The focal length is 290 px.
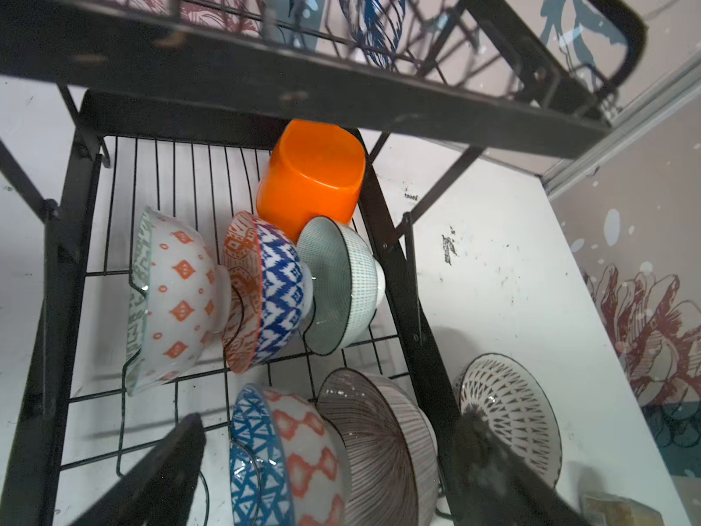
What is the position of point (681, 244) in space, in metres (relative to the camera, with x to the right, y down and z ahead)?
(0.511, -0.028, 0.492)

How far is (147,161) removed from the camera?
30.8 cm

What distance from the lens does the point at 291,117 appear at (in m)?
0.084

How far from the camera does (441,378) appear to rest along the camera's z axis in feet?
0.884

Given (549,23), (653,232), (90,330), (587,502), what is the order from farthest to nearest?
(653,232), (549,23), (587,502), (90,330)

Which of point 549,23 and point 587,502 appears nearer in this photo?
point 587,502

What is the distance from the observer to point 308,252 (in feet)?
0.904

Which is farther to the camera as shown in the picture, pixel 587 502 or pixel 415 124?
pixel 587 502

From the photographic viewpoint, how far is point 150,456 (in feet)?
0.233

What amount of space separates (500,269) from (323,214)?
32.3 cm

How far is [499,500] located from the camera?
7.6 cm

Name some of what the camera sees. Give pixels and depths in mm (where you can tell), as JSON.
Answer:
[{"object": "blue-triangle bowl", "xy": [259, 455], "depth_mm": 153}, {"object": "orange bowl", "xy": [313, 177], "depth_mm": 260}, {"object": "grey striped bowl", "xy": [382, 437]}, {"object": "dark lattice", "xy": [504, 410], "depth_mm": 330}, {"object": "pale mint bowl", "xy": [345, 287], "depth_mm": 225}, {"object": "blue-and-orange patterned bowl", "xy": [274, 292], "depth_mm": 188}]

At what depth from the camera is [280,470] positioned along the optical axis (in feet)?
0.474

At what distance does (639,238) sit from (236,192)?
664mm

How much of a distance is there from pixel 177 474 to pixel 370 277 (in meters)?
0.173

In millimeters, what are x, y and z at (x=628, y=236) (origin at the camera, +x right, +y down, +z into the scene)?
(492, -44, 559)

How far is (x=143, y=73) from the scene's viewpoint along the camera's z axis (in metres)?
0.064

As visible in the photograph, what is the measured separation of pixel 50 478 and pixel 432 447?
233 mm
